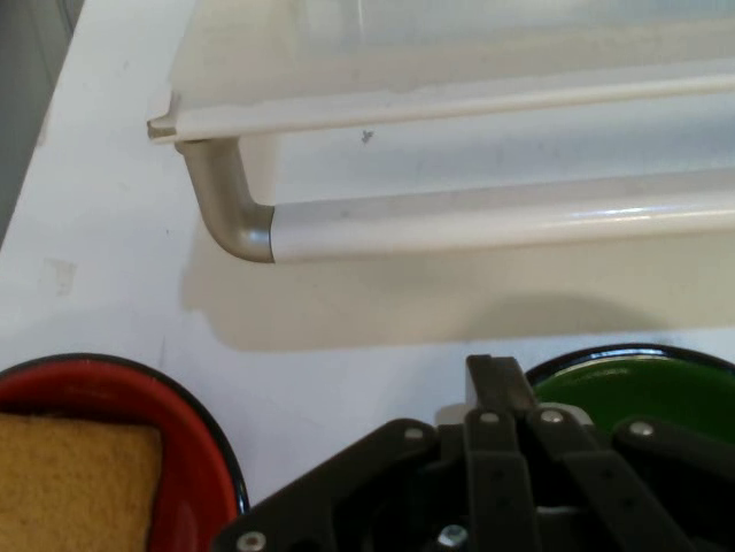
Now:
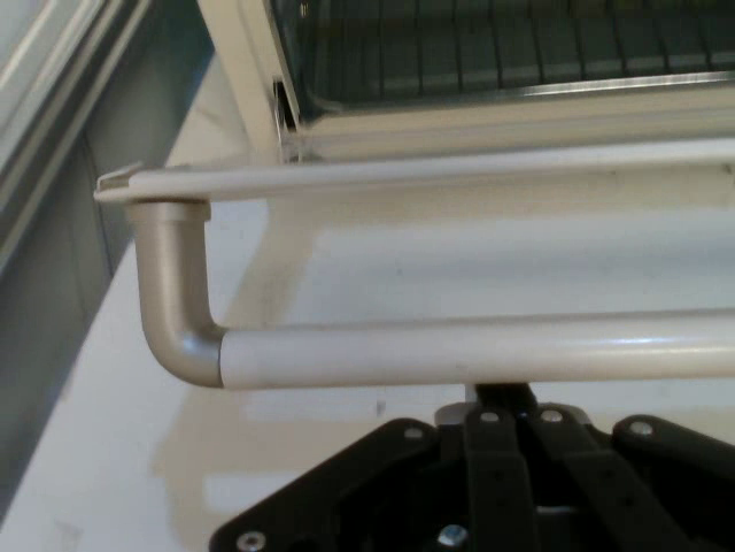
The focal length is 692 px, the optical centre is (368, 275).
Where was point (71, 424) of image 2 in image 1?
[54, 170]
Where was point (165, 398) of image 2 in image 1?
[146, 141]
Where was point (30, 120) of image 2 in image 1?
out of view
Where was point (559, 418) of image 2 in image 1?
on the gripper
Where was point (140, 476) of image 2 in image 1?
[130, 215]
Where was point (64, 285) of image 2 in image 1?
[32, 70]
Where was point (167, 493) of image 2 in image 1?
[158, 229]
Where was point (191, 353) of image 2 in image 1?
moved
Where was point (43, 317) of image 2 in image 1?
[14, 103]
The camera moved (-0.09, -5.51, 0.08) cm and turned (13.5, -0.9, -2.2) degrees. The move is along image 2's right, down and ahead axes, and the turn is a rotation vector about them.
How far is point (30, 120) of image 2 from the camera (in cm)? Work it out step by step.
Same point in image 1: out of view, so can't triangulate
Depth by eye ~ 48.8 cm
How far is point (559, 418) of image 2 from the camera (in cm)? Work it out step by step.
Same point in image 1: it moves with the camera, so can't triangulate
Depth by eye ~ 14.0 cm
